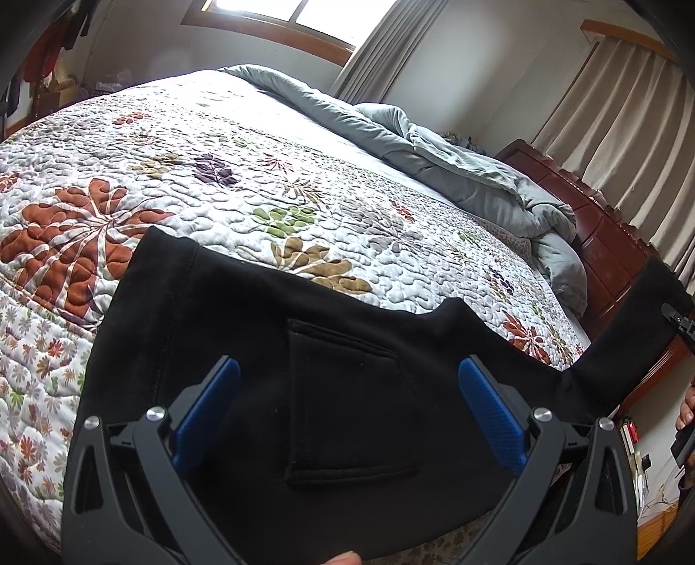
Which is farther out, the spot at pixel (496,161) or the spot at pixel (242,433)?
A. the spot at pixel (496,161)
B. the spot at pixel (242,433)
A
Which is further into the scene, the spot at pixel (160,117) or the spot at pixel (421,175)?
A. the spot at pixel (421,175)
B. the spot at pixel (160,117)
A
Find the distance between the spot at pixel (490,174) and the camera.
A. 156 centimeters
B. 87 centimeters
B
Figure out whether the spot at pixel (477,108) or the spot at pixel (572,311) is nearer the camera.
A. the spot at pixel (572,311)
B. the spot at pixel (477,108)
A
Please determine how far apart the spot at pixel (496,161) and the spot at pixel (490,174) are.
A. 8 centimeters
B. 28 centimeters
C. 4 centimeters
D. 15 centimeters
B
